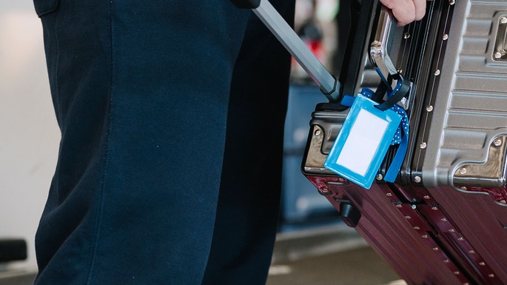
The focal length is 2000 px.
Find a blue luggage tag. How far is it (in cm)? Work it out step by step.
Location: (364, 141)
Endpoints: (346, 178), (380, 108)
Size in pixels = sqrt((380 - 346)**2 + (178 - 108)**2) = 78 px
True size ~ 10.1 cm
Distance = focal length * true size / size in pixels = 2000 * 10.1 / 78 = 259.0 cm
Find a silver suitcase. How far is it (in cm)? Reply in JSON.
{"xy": [495, 131], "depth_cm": 259.5}
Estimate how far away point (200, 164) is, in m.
2.500
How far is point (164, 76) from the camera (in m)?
2.469
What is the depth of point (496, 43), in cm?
263.0
